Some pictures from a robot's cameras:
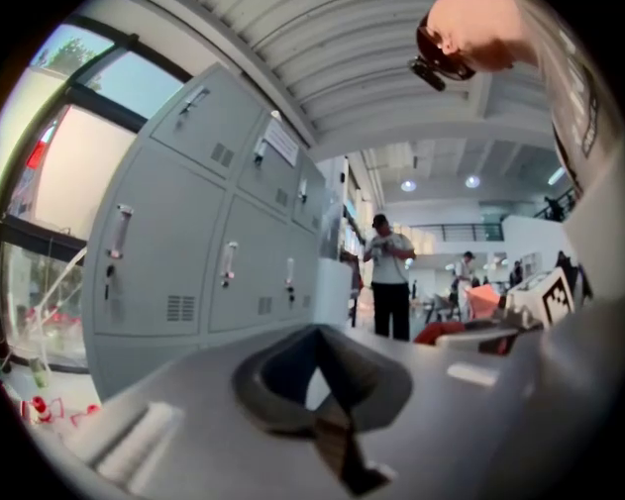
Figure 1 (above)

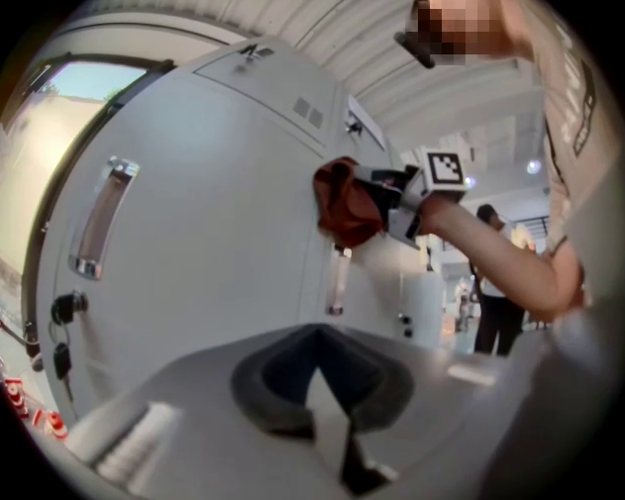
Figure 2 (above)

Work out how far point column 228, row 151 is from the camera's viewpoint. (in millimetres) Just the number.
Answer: 139
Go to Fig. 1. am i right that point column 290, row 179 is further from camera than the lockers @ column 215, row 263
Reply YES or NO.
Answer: YES.
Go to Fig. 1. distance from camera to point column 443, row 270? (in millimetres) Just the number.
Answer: 5264
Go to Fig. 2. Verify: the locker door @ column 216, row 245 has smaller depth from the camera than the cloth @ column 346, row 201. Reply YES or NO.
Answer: YES.
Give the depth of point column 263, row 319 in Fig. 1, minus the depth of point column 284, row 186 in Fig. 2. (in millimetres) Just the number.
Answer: 337
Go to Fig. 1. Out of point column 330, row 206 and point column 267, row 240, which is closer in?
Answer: point column 267, row 240
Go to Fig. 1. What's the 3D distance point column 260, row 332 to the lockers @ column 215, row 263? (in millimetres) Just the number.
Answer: 303
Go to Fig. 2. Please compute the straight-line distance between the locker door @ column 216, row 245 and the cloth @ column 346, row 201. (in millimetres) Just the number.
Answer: 171
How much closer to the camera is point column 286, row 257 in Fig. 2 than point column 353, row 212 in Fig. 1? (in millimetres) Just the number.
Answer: 4563
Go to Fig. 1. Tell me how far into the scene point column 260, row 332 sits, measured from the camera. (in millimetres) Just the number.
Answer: 499
